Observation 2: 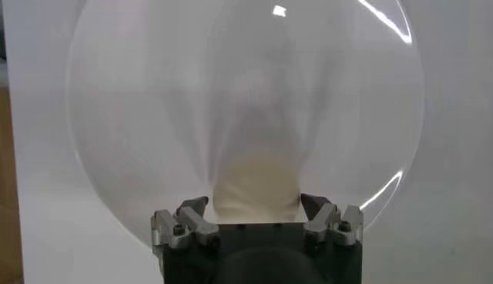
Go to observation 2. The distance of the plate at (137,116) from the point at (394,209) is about 27.8 cm.
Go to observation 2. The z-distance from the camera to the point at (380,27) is 24.1 cm.
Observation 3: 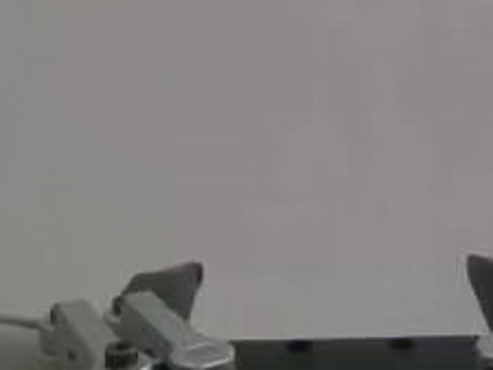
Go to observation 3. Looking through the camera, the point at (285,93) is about 65.9 cm away.
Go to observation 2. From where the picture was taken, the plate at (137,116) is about 22.7 cm away.
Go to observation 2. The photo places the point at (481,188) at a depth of 28.7 cm.
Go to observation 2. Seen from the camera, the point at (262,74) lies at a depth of 24.3 cm.
